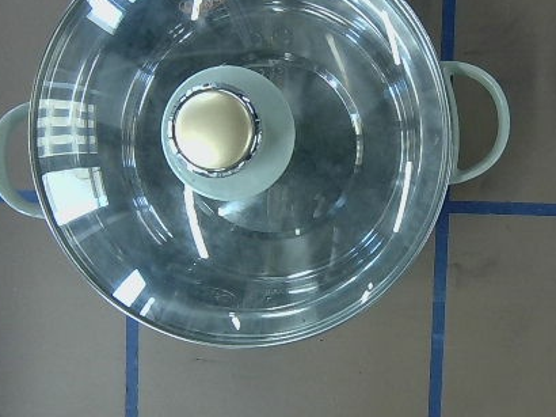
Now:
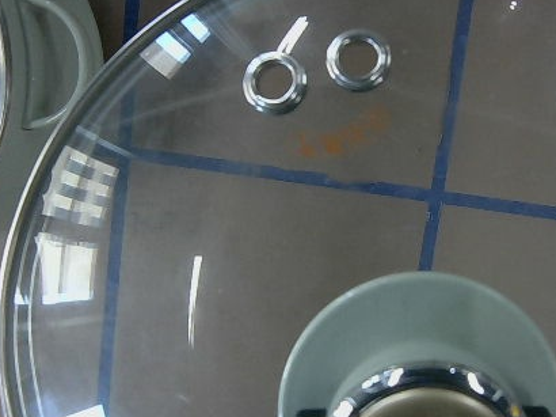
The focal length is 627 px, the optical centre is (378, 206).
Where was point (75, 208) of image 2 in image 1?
out of view
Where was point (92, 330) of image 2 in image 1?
out of view
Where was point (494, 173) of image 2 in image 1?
out of view
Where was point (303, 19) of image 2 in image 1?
out of view
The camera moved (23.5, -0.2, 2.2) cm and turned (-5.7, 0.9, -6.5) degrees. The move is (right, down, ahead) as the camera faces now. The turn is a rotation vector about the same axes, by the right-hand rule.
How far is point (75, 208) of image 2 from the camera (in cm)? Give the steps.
In image 1: out of view, so can't triangulate
Depth by eye: about 18.5 cm
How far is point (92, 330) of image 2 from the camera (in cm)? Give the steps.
In image 1: out of view, so can't triangulate
Depth by eye: about 20.2 cm
